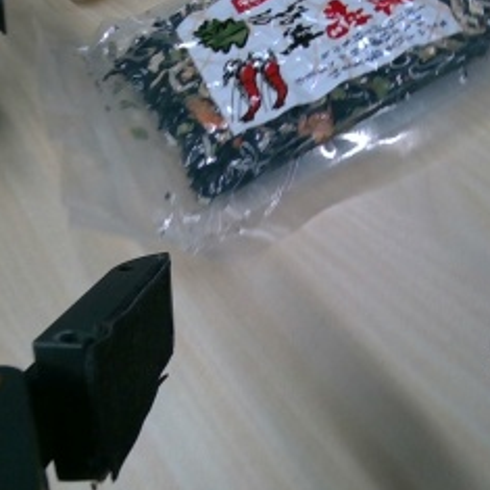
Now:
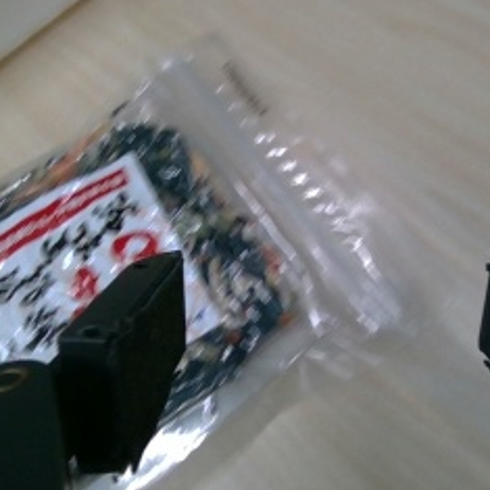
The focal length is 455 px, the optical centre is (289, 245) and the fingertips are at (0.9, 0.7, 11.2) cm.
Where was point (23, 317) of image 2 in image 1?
[281, 32]
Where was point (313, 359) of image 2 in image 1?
out of view
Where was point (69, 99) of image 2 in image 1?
out of view
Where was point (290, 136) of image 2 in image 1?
out of view
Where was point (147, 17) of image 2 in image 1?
out of view
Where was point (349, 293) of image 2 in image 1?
out of view
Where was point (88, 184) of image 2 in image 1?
out of view
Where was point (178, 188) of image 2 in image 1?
out of view
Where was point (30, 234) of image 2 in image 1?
out of view
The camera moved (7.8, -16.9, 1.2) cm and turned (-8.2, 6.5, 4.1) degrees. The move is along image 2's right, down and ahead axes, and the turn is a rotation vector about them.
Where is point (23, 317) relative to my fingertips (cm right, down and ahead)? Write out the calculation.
In image 1: (281, 32)
Lens distortion: small
Without the rotation = (281, 32) rotated by (8.2, -6.5, -4.1) degrees = (207, -53)
Shift in y = -53 - 317 = -370 px
Pixels from centre = -53 - 245 = -298 px
Depth = (focal length · move down - pixels from centre · move ahead) / shift = (455 · (-16.9) - (-298) · 1.2) / (-370) = (-7689.5 - (-357.6)) / (-370) = -7331.9 / (-370) = 19.8 cm
Right of the camera = (x - centre x) · depth / focal length = (23 - 289) · 19.8 / 455 = -11.6 cm
Down from the camera = (y - centre y) · depth / focal length = (317 - 245) · 19.8 / 455 = 3.1 cm
Offset = (right, down, depth) - fingertips = (-11.6, 3.1, 19.8) - (0.9, 0.7, 11.2) = (-12.5, 2.4, 8.6) cm
If I closed now, would that point be between the fingertips? no
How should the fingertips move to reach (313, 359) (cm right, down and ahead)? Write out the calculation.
In image 1: out of view, so can't triangulate
Depth by eye ≈ 18.5 cm
Right of the camera = (x - centre x) · depth / focal length = (313 - 289) · 18.5 / 455 = 1.0 cm
Down from the camera = (y - centre y) · depth / focal length = (359 - 245) · 18.5 / 455 = 4.6 cm
Offset = (right, down, depth) - fingertips = (1.0, 4.6, 18.5) - (0.9, 0.7, 11.2) = (0.1, 3.9, 7.3) cm
If I closed now, would that point be between the fingertips? no
